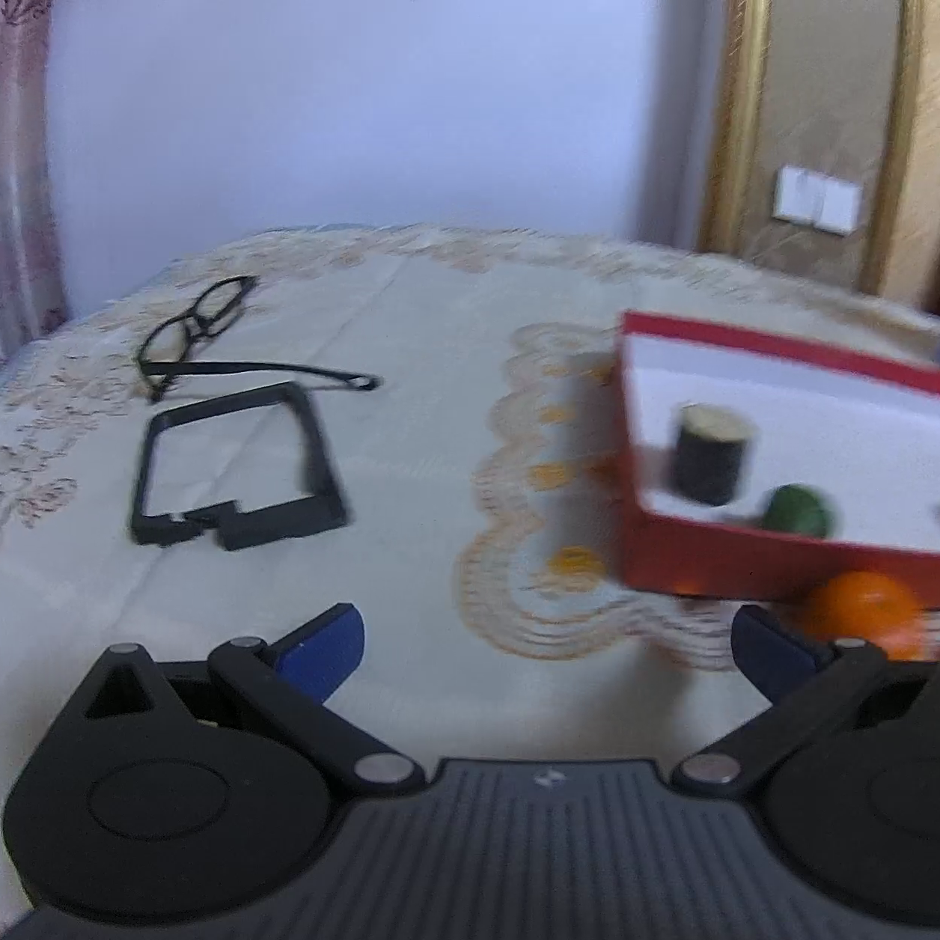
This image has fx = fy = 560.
### In terms of depth, which comes first from the camera: the red tray @ (739, 559) or the dark cylinder @ (711, 465)?
the red tray

### What gripper opening do I need for the dark cylinder @ (711, 465), in millimetres? A rough figure will do.
about 29 millimetres

